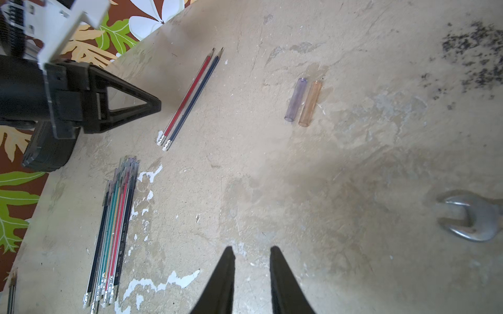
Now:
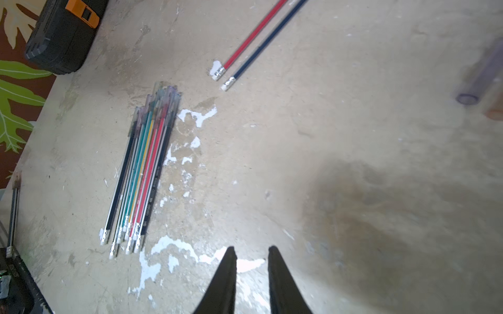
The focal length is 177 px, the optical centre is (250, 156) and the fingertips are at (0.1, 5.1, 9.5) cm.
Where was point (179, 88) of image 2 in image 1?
[137, 157]
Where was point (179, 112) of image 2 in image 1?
[138, 175]
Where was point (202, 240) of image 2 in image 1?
[158, 272]
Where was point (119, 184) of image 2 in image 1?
[97, 248]
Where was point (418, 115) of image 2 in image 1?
[271, 135]
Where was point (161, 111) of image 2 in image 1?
[125, 178]
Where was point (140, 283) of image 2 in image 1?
out of view
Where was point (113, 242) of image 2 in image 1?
[93, 301]
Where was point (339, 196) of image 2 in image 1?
[237, 203]
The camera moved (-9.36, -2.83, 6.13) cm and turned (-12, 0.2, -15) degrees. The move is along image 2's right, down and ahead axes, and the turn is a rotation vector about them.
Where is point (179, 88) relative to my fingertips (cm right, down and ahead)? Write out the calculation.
In image 1: (137, 157)
Lens distortion: small
With the camera's turn undone = (137, 157) rotated by (12, -0.2, 15) degrees = (140, 89)
Disparity in x = 140 − 179 = -39 px
Pixels from centre = 140 − 250 = -110 px
Depth = (focal length × move right − pixels from centre × move ahead) ÷ disparity = (177 × (-9.36) − (-110) × 6.13) ÷ (-39) = (-1656.72 − (-674.3)) ÷ (-39) = -982.42 ÷ (-39) = 25.2 cm
Right of the camera ≈ -10.2 cm
Down from the camera ≈ -9.2 cm
From the fingertips = (right, down, depth) − fingertips = (-10.2, -9.2, 25.2) − (0.1, 5.1, 9.5) = (-10.3, -14.3, 15.7) cm
If I closed now, would that point be between the fingertips? no
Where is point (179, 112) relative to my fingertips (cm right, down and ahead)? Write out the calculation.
In image 1: (138, 175)
Lens distortion: small
With the camera's turn undone = (138, 175) rotated by (12, -0.2, 15) degrees = (139, 108)
Disparity in x = 139 − 179 = -40 px
Pixels from centre = 139 − 250 = -111 px
Depth = (focal length × move right − pixels from centre × move ahead) ÷ disparity = (177 × (-9.36) − (-111) × 6.13) ÷ (-40) = (-1656.72 − (-680.43)) ÷ (-40) = -976.29 ÷ (-40) = 24.4 cm
Right of the camera ≈ -9.9 cm
Down from the camera ≈ -5.7 cm
From the fingertips = (right, down, depth) − fingertips = (-9.9, -5.7, 24.4) − (0.1, 5.1, 9.5) = (-10.0, -10.8, 14.9) cm
If I closed now, would that point be between the fingertips? no
